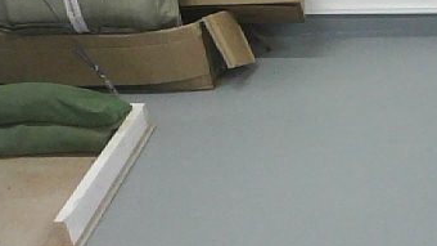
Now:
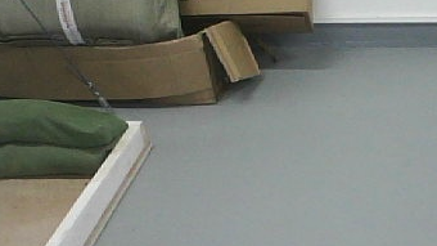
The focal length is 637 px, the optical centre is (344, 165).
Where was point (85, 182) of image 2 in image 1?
[92, 159]
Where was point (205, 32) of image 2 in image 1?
[202, 21]
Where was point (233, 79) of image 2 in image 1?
[229, 66]
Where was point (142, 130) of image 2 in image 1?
[144, 112]
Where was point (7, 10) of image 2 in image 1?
[16, 0]
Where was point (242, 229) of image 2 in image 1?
[241, 200]
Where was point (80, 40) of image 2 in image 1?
[85, 28]
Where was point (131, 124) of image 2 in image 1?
[135, 105]
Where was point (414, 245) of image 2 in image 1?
[400, 211]
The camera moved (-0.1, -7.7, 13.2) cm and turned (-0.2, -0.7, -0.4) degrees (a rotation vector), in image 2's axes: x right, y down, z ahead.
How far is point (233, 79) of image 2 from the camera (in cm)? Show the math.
In image 1: (229, 66)
Lens distortion: small
Without the rotation = (229, 66) rotated by (0.2, 0.7, 0.4) degrees = (238, 63)
Shift in y = 63 - 79 = -16 px
Pixels from centre = 63 - 165 = -102 px
Depth = (focal length * move down - pixels from centre * move ahead) / shift = (637 * (-7.7) - (-102) * 13.2) / (-16) = (-4904.9 - (-1346.4)) / (-16) = -3558.5 / (-16) = 222.4 cm
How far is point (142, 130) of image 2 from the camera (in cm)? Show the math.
In image 1: (144, 112)
Lens distortion: small
Without the rotation = (144, 112) rotated by (0.2, 0.7, 0.4) degrees = (153, 109)
Shift in y = 109 - 130 = -21 px
Pixels from centre = 109 - 165 = -56 px
Depth = (focal length * move down - pixels from centre * move ahead) / shift = (637 * (-7.7) - (-56) * 13.2) / (-21) = (-4904.9 - (-739.2)) / (-21) = -4165.7 / (-21) = 198.4 cm
